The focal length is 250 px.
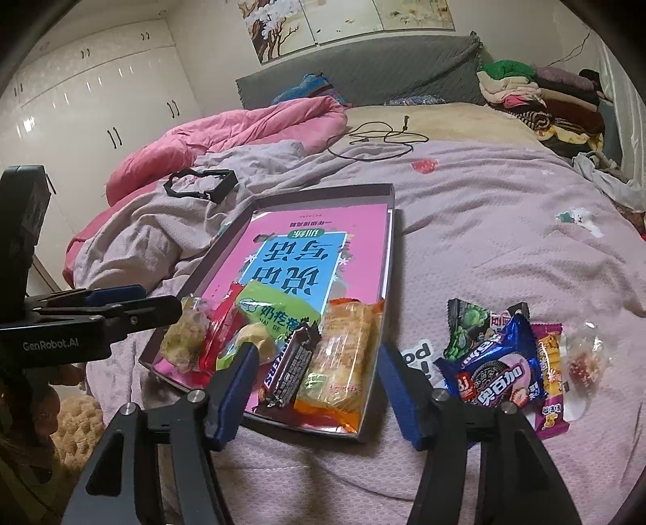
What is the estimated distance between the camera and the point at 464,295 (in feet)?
0.617

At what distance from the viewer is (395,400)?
8.9 cm

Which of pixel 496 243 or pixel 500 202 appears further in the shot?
pixel 500 202

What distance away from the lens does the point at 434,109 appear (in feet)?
3.335

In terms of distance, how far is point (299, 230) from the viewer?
33.2cm

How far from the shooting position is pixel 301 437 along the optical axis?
0.480ft

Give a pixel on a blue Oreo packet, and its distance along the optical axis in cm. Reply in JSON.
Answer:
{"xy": [493, 376], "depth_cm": 12.0}

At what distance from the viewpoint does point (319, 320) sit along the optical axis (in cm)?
21.3

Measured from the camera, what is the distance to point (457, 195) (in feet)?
0.985

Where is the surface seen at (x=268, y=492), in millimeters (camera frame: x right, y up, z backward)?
(-35, -144, -121)

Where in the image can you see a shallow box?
[388,242]

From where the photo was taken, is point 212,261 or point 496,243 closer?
point 496,243

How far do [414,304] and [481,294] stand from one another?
6.2cm

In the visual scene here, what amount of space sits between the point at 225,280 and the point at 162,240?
0.180 m

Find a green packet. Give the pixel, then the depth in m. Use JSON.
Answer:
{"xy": [275, 311], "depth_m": 0.212}

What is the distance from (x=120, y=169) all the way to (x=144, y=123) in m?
1.876

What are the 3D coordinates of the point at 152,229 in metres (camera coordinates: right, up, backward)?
(-0.293, 0.093, -0.354)

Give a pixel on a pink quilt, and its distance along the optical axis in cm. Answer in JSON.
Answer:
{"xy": [226, 133], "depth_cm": 78.9}

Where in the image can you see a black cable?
(380, 141)

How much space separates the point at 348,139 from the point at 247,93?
185.3 centimetres

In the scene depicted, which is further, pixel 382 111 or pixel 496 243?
pixel 382 111

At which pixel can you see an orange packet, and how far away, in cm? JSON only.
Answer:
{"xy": [343, 364], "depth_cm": 15.5}

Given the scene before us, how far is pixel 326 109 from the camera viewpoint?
32.43 inches
